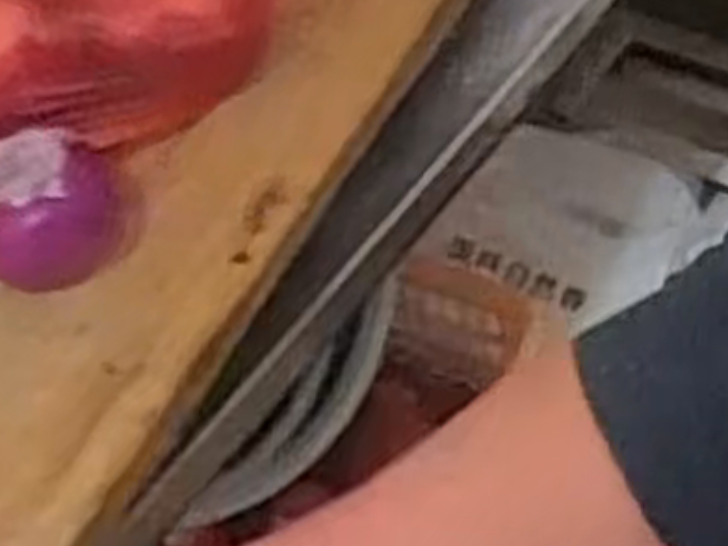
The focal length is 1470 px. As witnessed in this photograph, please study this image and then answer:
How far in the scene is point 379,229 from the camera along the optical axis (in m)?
0.927

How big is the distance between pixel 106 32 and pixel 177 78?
5.1 cm

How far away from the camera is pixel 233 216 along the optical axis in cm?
82.2

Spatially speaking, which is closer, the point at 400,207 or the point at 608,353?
the point at 608,353

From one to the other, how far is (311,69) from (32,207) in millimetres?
211

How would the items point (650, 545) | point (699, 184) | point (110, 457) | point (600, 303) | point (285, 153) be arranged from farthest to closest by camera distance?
point (699, 184), point (600, 303), point (285, 153), point (110, 457), point (650, 545)

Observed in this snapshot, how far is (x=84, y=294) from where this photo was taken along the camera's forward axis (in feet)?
2.608

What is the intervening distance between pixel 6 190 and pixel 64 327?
7.8 cm

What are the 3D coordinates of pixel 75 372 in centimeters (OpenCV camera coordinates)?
(-14.9, 5.1, 77.5)

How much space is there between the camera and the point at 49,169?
77.4cm

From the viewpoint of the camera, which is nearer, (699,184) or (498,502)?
(498,502)

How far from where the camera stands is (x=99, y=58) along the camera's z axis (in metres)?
0.831

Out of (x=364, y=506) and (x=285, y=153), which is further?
(x=285, y=153)

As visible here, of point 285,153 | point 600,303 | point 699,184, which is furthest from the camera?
point 699,184

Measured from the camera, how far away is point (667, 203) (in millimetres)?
1385

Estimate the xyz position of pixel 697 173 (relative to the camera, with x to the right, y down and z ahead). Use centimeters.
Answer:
(37.6, -11.2, 163.9)

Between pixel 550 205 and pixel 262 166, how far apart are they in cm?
57.1

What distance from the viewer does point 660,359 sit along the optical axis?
43.8 centimetres

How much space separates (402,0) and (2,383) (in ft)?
1.221

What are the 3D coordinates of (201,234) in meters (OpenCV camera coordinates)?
(-0.088, -0.021, 0.809)

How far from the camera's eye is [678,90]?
1685 millimetres

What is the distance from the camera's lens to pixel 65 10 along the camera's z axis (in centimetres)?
81.4

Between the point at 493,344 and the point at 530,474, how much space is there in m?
0.847
